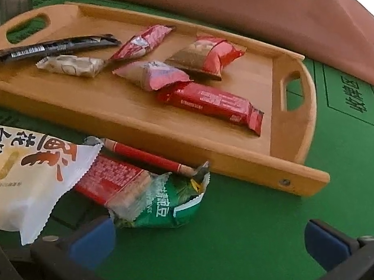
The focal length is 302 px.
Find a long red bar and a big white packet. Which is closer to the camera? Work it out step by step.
Long red bar: at (213, 102), depth ~ 25.9 cm
Big white packet: at (4, 180), depth ~ 14.6 cm
Depths: 14.6 < 25.9
Closer to the camera: big white packet
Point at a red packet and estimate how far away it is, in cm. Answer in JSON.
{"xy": [113, 176], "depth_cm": 18.0}
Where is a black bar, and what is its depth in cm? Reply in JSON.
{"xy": [56, 47], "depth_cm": 28.7}
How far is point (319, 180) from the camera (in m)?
0.209
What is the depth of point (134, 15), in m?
0.398
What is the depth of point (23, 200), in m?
0.139
